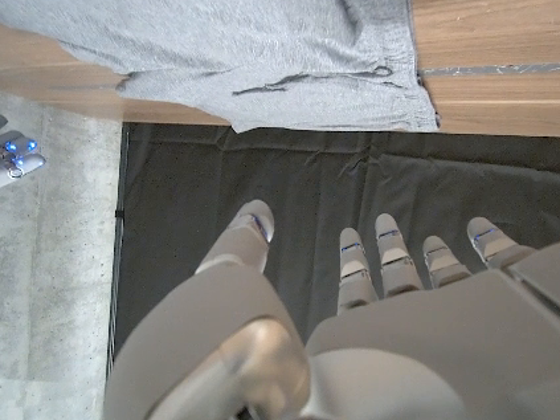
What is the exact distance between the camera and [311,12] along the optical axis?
22.5 centimetres

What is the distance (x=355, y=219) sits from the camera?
2.020 ft

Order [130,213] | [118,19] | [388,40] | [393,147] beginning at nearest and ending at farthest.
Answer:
1. [388,40]
2. [118,19]
3. [393,147]
4. [130,213]

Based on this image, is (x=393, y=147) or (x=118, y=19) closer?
(x=118, y=19)

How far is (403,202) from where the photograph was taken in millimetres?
570

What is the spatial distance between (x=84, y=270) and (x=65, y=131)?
1.286ft

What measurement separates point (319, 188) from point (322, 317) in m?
0.265

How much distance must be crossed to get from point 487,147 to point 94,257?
1.139 meters

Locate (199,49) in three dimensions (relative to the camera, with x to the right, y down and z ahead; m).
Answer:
(-0.088, -0.165, 0.353)

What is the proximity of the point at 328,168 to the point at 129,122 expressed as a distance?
68.3cm

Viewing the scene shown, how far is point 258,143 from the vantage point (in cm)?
75.0

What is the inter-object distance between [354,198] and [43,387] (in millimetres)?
1072

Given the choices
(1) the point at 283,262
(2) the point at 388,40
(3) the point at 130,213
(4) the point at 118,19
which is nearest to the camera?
(2) the point at 388,40

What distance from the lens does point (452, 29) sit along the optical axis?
9.67 inches

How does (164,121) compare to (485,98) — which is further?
(164,121)

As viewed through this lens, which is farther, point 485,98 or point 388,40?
point 485,98

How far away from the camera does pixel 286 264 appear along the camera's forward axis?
692 millimetres

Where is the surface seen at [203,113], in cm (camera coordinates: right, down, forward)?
(-17.3, -20.5, 72.1)

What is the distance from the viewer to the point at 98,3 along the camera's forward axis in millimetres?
318

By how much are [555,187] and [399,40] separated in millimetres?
429

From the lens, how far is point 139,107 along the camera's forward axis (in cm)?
76.8

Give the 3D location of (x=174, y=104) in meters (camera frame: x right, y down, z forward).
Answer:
(-0.223, -0.209, 0.679)

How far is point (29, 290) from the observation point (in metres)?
0.915
